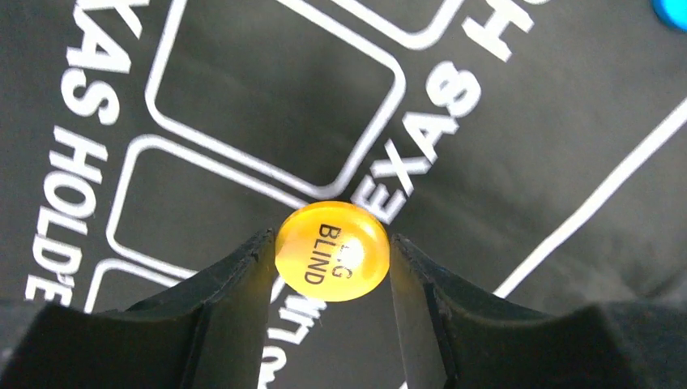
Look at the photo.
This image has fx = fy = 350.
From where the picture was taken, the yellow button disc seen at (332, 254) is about 14.3 centimetres away.
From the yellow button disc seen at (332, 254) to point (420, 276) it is 5.4 centimetres.
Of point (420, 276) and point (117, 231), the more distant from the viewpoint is point (117, 231).
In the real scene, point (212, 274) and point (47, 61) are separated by 11.7 centimetres, point to point.
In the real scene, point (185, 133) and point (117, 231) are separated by 6.8 centimetres, point to point.
